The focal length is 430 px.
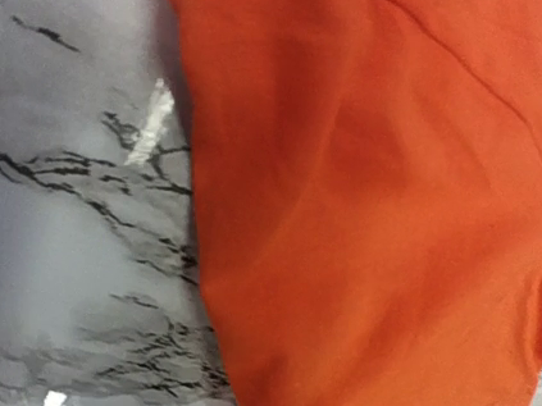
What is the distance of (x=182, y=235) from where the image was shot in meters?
0.087

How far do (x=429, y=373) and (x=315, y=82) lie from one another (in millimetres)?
111

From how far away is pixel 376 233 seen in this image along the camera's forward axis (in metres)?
0.106

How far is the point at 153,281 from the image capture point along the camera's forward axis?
0.286ft

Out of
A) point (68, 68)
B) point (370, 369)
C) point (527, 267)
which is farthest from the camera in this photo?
point (527, 267)

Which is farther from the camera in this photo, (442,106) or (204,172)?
(442,106)

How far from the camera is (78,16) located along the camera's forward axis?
67 millimetres

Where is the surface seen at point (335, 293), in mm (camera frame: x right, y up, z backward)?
(16, -22, -105)

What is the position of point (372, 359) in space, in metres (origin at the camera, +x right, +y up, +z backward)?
(0.031, -0.046, -0.120)

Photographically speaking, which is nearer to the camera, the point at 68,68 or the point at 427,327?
the point at 68,68

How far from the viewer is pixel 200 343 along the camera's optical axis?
0.317 feet

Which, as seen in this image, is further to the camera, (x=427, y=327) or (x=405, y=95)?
(x=427, y=327)

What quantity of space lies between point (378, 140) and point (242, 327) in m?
0.054

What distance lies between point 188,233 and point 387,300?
62 mm

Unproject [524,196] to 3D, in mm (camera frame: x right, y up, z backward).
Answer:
(87, 4, -132)

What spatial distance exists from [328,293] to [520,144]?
0.082 m

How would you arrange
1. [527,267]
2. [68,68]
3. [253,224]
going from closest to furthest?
1. [68,68]
2. [253,224]
3. [527,267]

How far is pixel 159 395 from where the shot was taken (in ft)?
0.315

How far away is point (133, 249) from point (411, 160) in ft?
0.223

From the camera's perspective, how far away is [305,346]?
0.103 metres

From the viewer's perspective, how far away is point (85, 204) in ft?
0.254

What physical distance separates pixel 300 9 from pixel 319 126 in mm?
24

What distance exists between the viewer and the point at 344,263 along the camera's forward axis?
104 mm
